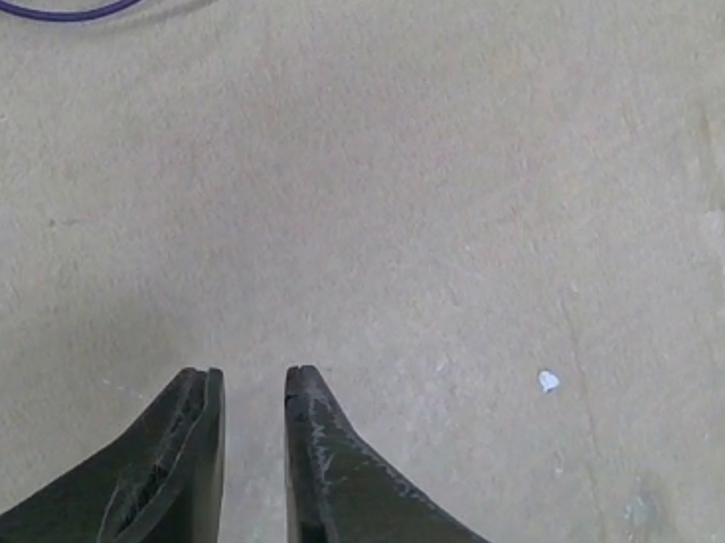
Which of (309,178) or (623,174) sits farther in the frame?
(623,174)

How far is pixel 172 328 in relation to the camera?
18.0cm

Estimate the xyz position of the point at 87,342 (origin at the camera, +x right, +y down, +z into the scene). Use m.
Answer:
(-0.057, 0.015, 0.172)

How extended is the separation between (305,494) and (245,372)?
10.0 centimetres

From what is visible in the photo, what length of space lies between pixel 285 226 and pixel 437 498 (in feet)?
0.245

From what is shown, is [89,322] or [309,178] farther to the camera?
[309,178]

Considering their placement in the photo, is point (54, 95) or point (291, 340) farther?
point (291, 340)

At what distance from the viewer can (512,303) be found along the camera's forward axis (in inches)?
8.52

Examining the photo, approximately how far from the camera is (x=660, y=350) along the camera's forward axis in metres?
0.236

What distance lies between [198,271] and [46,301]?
32 millimetres

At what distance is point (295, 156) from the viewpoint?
193 mm

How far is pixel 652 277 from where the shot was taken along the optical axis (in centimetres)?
23.6

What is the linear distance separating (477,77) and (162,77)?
80 mm

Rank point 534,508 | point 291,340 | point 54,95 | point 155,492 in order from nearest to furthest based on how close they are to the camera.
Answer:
point 155,492
point 54,95
point 291,340
point 534,508

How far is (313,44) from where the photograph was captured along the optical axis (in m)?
0.196

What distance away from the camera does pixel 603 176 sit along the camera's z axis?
0.754 feet

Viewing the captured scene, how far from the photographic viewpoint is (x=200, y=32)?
0.604 ft

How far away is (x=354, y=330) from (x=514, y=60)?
0.268 feet

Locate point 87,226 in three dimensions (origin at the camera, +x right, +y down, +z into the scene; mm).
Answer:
(-57, -9, 173)

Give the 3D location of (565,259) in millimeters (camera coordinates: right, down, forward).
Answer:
(52, -3, 224)

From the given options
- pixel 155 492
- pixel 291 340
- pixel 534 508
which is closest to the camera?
pixel 155 492

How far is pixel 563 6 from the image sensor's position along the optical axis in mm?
226

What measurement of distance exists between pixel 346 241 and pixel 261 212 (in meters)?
0.022
